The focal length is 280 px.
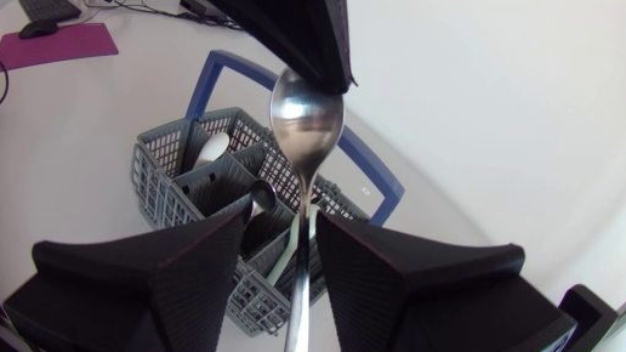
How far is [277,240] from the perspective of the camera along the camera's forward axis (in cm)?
23.7

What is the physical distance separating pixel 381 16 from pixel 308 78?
74.9 centimetres

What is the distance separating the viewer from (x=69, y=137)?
0.292 meters

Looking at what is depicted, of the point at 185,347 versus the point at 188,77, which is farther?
the point at 188,77

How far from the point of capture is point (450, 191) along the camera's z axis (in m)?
0.718

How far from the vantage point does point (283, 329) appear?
0.285 metres

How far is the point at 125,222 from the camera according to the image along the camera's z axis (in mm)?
274

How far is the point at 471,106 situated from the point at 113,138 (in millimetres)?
785

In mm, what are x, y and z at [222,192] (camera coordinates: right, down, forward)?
(-99, 19, 294)

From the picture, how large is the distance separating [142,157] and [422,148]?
697 mm

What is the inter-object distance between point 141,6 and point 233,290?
108.6 centimetres

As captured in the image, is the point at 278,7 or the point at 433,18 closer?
the point at 278,7

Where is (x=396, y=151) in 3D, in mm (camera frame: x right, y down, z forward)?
(241, -67, 771)

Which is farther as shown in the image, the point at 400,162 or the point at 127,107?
the point at 400,162

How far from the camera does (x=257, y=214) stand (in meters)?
0.263

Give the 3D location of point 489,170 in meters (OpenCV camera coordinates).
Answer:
(0.477, -0.001, 0.635)

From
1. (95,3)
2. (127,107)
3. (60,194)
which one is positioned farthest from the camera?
(95,3)

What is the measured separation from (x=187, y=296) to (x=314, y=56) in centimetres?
8.6

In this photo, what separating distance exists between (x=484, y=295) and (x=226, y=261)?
0.101 meters

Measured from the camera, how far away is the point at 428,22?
0.609 metres

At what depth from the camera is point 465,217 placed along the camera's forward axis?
69.2 centimetres

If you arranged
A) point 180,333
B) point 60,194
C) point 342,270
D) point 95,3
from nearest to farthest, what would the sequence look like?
point 180,333, point 342,270, point 60,194, point 95,3

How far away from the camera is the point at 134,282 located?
47 millimetres
